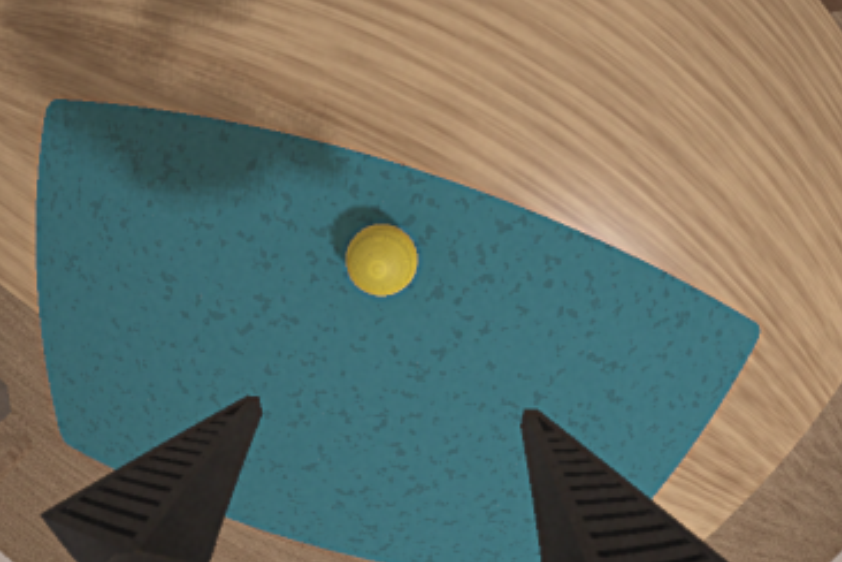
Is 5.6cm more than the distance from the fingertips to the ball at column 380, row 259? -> no
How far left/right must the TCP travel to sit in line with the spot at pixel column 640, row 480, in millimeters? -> 221mm to the right
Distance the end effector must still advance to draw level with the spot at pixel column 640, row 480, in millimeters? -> ~157mm
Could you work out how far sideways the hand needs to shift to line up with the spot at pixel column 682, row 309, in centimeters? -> 20.6cm to the right
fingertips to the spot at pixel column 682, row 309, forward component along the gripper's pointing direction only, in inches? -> ~6.5in
